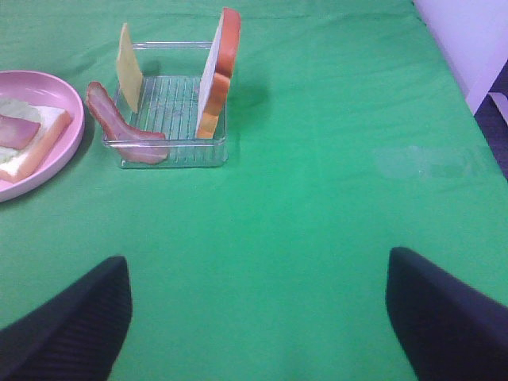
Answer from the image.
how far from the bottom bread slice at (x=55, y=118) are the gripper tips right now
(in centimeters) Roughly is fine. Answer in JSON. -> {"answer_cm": 44}
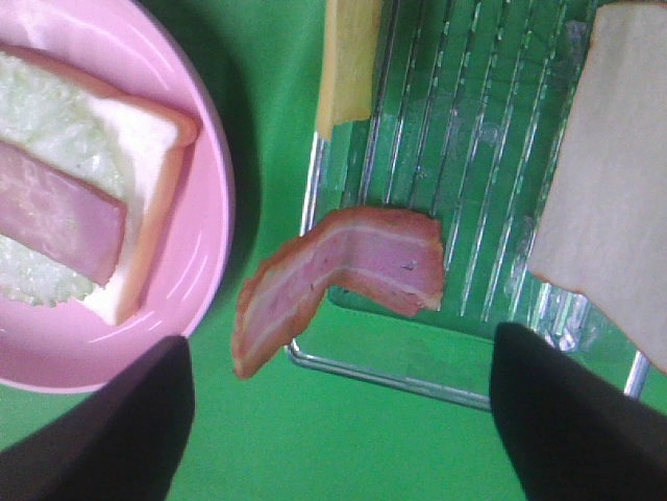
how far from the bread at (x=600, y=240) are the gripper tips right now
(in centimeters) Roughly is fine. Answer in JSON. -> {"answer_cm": 11}
